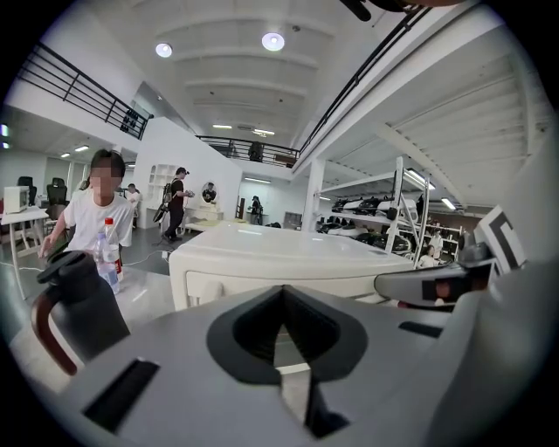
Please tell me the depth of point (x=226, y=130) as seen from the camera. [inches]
Close to 198.2in.

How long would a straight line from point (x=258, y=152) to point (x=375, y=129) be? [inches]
176.9in or so.

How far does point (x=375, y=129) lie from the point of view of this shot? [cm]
Roughly 133.0cm from the viewpoint.

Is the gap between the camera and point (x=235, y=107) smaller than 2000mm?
no

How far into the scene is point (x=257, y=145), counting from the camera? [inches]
Estimated at 192.7in.

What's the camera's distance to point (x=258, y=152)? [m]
Around 4.926m.

